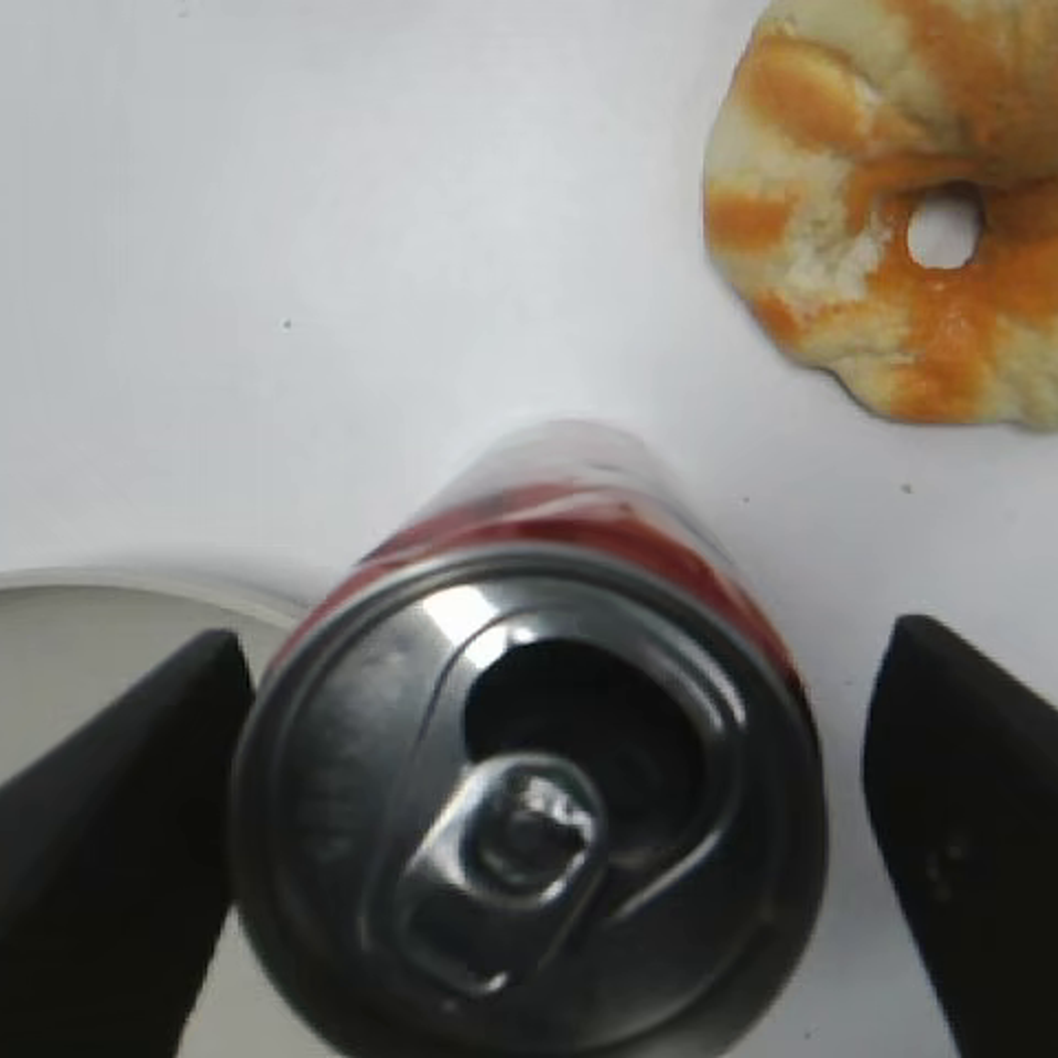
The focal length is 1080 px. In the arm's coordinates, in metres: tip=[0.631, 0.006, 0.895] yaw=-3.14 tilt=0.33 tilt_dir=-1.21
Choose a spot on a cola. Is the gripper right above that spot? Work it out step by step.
Cola: at (530, 814)
Going straight down, the gripper lands at: (567, 715)
Error right in the image ~ 0.000 m
Error up in the image ~ 0.003 m
Image right, in the arm's axes = (cos(yaw), sin(yaw)) = (cos(-3.14), sin(-3.14)) = (-1.000, -0.002)
Image up, in the arm's axes = (-sin(yaw), cos(yaw)) = (0.002, -1.000)
Move = error right * image right + error up * image up = 0.000 * (-1.000, -0.002) + 0.003 * (0.002, -1.000) = (0.000, -0.003) m
New position = tip + move = (0.631, 0.006) + (0.000, -0.003) = (0.631, 0.003) m
Length of the move = sqrt(0.000**2 + (-0.003)**2) = 0.003 m
Lined up (within 0.02 m)? 0.003 < 0.02, so yes
